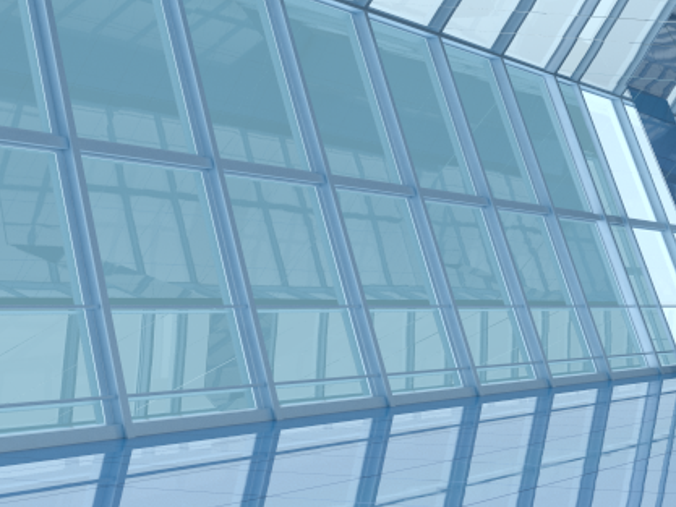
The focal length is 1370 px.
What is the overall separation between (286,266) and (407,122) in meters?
5.45

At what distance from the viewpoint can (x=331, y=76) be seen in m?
42.5

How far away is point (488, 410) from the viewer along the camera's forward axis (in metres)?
13.5

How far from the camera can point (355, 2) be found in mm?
16297

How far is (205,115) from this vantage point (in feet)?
42.9

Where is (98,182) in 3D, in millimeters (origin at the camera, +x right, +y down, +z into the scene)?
(-7974, -2356, 46481)

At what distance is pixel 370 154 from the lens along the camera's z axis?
40.7 metres

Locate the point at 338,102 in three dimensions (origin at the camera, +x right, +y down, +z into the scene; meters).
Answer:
(0.01, -4.50, 41.98)

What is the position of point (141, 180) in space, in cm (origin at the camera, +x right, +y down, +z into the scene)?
(-637, -236, 4543)

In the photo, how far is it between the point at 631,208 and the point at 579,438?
39.3 feet

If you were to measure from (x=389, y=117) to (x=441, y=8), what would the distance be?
159 centimetres

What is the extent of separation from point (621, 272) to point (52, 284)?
2916 cm

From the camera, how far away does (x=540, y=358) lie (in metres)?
17.8

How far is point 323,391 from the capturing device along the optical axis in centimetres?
4015

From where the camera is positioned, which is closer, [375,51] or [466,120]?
[375,51]

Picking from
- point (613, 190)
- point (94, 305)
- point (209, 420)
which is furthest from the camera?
point (613, 190)

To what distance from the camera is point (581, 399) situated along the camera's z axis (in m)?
15.1

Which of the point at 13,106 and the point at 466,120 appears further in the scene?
the point at 13,106

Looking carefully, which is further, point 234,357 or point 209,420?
point 234,357

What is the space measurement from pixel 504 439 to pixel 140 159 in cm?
398

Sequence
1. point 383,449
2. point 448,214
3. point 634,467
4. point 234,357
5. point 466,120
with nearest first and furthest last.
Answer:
1. point 634,467
2. point 383,449
3. point 466,120
4. point 448,214
5. point 234,357

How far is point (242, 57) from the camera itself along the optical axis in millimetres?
44214

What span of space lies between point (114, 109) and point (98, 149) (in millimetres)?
35624
